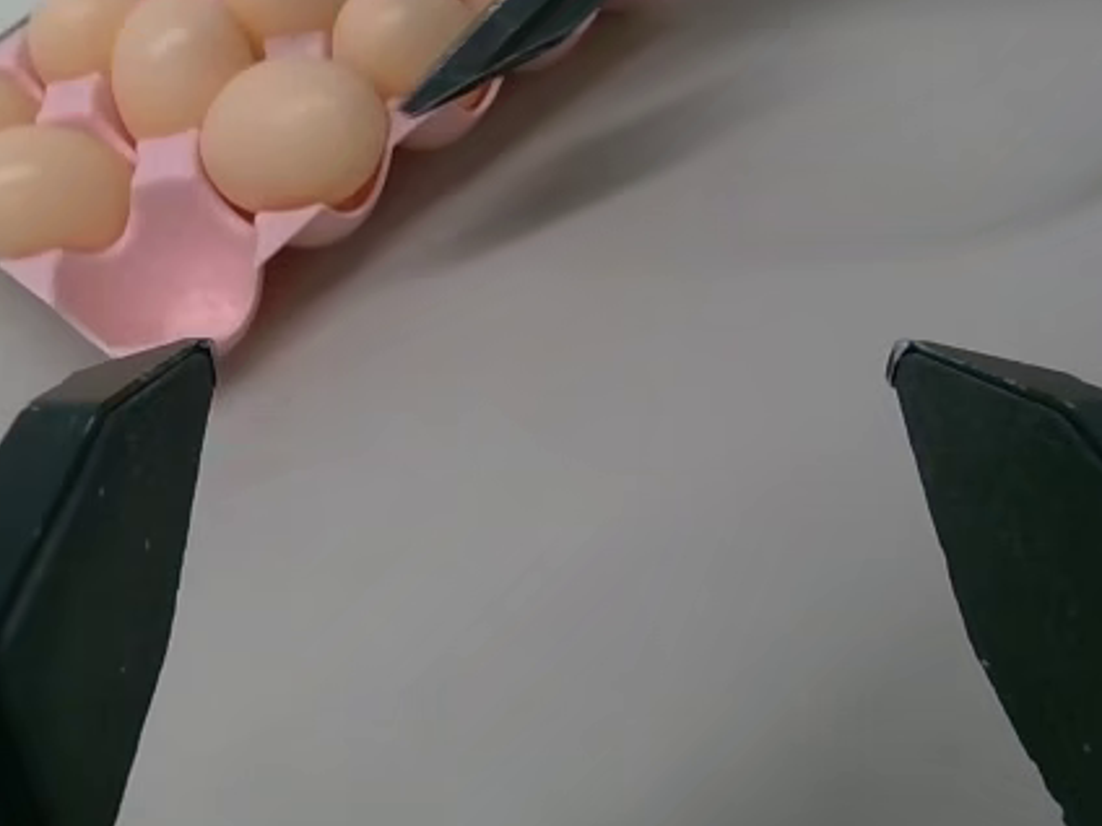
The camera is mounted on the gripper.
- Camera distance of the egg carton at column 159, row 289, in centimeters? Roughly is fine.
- about 26 centimeters
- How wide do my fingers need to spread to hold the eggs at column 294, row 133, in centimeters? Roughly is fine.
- about 5 centimeters
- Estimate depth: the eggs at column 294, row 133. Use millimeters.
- about 260 millimeters
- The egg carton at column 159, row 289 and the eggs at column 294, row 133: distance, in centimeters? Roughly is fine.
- about 5 centimeters
